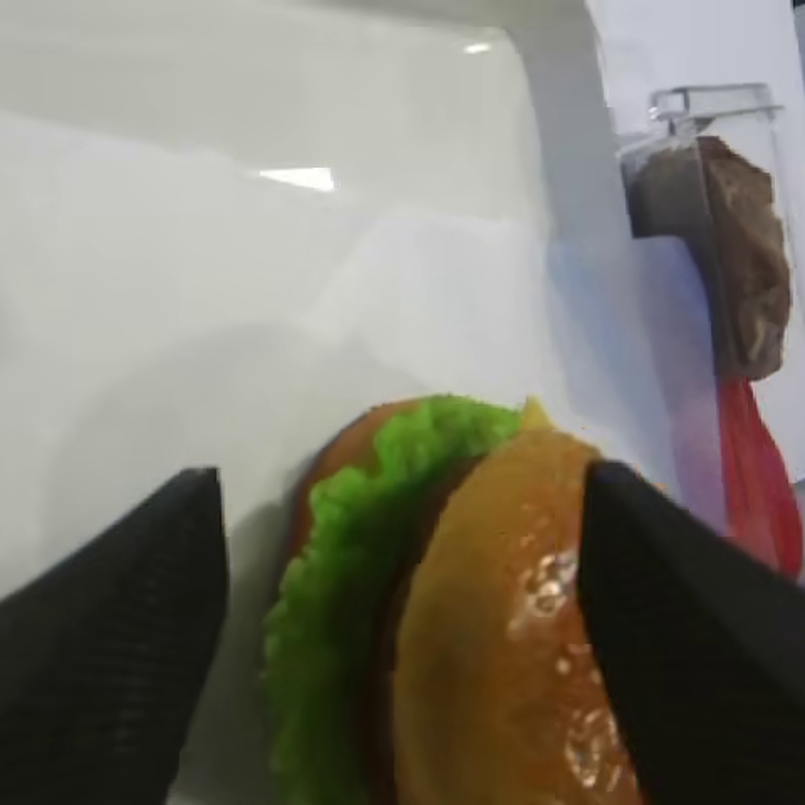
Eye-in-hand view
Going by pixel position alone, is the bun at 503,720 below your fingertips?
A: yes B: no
A: yes
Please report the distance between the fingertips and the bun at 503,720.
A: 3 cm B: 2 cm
A: 3 cm
